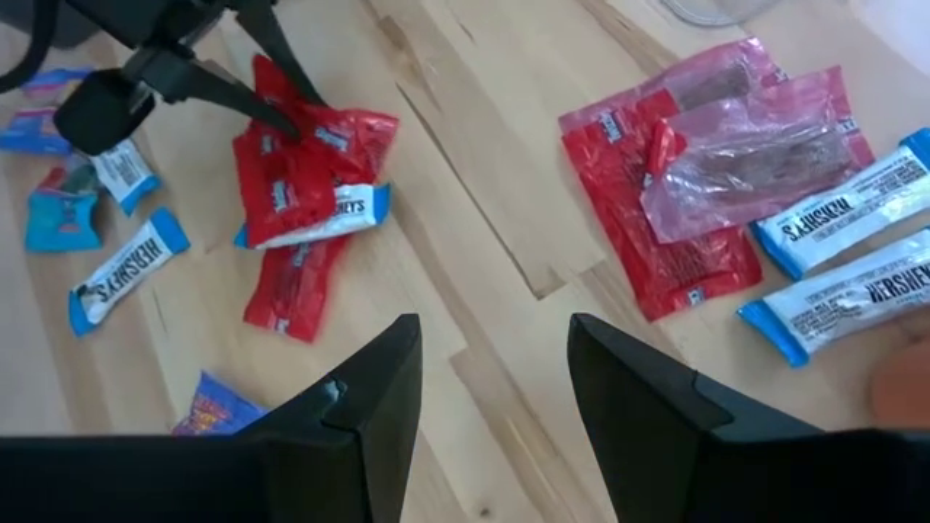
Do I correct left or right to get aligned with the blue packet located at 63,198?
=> left
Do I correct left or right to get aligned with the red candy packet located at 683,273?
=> right
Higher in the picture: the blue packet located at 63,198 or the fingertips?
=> the blue packet located at 63,198
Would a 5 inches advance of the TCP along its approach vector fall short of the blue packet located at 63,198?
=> yes
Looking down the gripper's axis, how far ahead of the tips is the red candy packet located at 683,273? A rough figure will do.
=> 5 inches
